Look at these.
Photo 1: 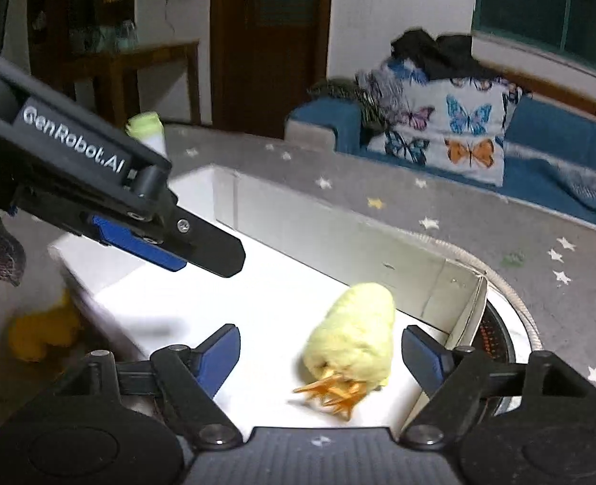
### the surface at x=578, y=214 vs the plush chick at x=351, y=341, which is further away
The surface at x=578, y=214 is the more distant one.

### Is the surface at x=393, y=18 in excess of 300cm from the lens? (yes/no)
no

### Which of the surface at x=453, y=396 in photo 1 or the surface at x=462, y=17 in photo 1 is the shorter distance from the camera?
I'd say the surface at x=453, y=396 in photo 1.

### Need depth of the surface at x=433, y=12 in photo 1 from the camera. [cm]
The surface at x=433, y=12 in photo 1 sits about 146cm away.

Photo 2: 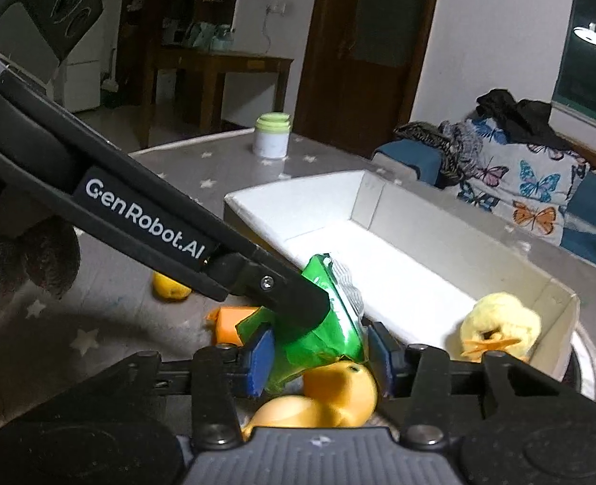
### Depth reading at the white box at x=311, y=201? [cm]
That's 38cm.

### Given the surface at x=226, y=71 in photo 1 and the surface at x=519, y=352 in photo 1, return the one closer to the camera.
Looks like the surface at x=519, y=352 in photo 1.

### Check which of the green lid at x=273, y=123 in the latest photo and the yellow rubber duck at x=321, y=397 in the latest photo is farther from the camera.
The more distant is the green lid.

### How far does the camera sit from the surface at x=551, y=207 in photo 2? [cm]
It's roughly 128cm from the lens.

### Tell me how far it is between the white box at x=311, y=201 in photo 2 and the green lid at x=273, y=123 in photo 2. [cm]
28cm

